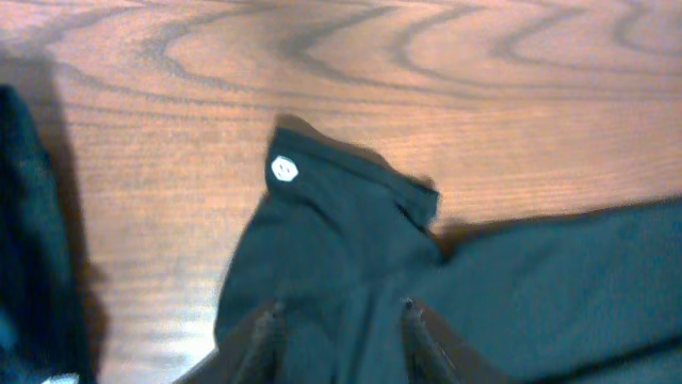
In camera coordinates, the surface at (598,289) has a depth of 34 centimeters.
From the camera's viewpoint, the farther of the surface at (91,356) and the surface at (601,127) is the surface at (601,127).
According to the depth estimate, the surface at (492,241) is 32 centimeters from the camera.
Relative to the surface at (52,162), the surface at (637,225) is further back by 9 centimeters.
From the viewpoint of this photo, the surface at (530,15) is 33 centimeters away.
